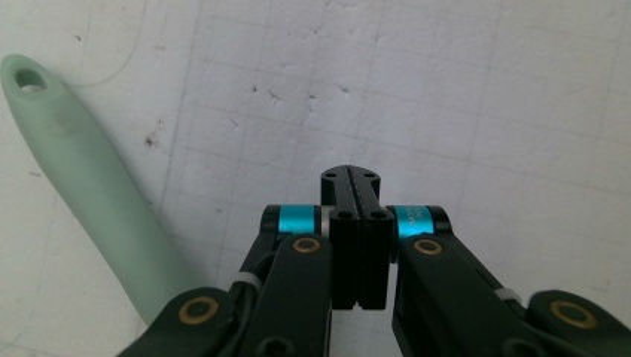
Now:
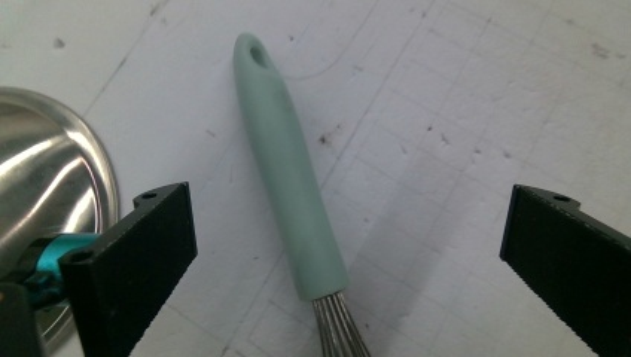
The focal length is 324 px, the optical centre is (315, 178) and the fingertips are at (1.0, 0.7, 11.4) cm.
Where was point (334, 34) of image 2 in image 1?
[121, 17]
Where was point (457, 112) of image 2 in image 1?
[279, 59]
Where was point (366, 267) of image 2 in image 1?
[234, 257]
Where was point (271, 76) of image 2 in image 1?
[49, 98]
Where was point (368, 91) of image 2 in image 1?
[178, 70]
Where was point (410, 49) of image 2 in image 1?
[207, 5]
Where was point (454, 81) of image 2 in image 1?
[266, 24]
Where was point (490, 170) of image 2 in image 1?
[330, 113]
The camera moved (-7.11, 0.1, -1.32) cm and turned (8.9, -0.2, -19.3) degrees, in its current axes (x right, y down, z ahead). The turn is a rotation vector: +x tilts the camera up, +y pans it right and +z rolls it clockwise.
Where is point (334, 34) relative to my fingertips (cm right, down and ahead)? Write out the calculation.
Match in image 1: (121, 17)
Lens distortion: small
Without the rotation = (121, 17) rotated by (-8.9, 0.2, 19.3) degrees = (188, 26)
Disparity in x = 188 - 334 = -146 px
Pixels from centre = 188 - 315 = -127 px
Depth = (focal length × move right - pixels from centre × move ahead) / disparity = (324 × (-7.11) - (-127) × (-1.32)) / (-146) = (-2303.64 - 167.64) / (-146) = -2471.28 / (-146) = 16.9 cm
Right of the camera = (x - centre x) × depth / focal length = (334 - 315) × 16.9 / 324 = 1.0 cm
Down from the camera = (y - centre y) × depth / focal length = (34 - 178) × 16.9 / 324 = -7.5 cm
Offset = (right, down, depth) - fingertips = (1.0, -7.5, 16.9) - (1.0, 0.7, 11.4) = (0.0, -8.2, 5.5) cm
Is that point where the fingertips would close? no
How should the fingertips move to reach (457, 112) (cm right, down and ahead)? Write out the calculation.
Match in image 1: (279, 59)
Lens distortion: small
Without the rotation = (279, 59) rotated by (-8.9, 0.2, 19.3) degrees = (313, 108)
Disparity in x = 313 - 457 = -144 px
Pixels from centre = 313 - 315 = -2 px
Depth = (focal length × move right - pixels from centre × move ahead) / disparity = (324 × (-7.11) - (-2) × (-1.32)) / (-144) = (-2303.64 - 2.64) / (-144) = -2306.28 / (-144) = 16.0 cm
Right of the camera = (x - centre x) × depth / focal length = (457 - 315) × 16.0 / 324 = 7.0 cm
Down from the camera = (y - centre y) × depth / focal length = (112 - 178) × 16.0 / 324 = -3.3 cm
Offset = (right, down, depth) - fingertips = (7.0, -3.3, 16.0) - (1.0, 0.7, 11.4) = (6.0, -4.0, 4.6) cm
Is that point where the fingertips would close? no
